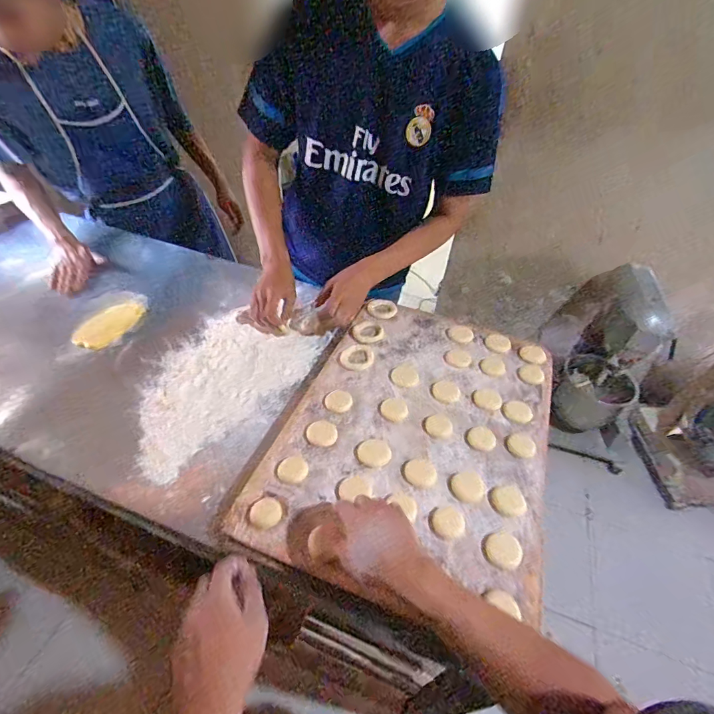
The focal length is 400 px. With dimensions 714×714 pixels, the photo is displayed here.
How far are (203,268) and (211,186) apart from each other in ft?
1.303

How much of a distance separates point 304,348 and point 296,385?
0.364 ft

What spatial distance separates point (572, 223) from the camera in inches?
47.91

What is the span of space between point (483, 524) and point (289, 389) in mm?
423

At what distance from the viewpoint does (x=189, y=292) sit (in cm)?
101.7

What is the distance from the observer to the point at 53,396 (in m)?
0.736

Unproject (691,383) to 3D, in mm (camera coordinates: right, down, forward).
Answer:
(1579, 127, 1877)

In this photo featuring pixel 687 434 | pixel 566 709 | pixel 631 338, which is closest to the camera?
pixel 566 709

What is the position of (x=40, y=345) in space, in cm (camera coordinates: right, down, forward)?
(-67.8, -2.5, 85.0)

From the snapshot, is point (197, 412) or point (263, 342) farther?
point (263, 342)

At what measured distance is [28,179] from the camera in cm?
102.0

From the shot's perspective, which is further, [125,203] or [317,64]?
[125,203]

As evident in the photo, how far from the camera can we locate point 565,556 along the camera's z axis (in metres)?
1.897

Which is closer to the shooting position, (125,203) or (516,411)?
(516,411)

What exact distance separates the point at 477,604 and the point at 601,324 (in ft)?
5.391

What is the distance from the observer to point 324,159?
2.774ft

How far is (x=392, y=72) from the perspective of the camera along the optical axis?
0.719 meters

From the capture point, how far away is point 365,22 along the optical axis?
0.683 meters

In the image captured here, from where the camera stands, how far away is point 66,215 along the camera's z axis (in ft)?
3.619

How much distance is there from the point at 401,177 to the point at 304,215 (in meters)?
0.260

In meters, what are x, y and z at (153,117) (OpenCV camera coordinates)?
(-0.570, -0.670, 1.110)

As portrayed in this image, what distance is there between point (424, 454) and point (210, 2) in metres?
1.360

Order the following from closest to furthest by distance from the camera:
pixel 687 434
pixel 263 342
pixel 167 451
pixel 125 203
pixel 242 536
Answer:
pixel 242 536 < pixel 167 451 < pixel 263 342 < pixel 125 203 < pixel 687 434
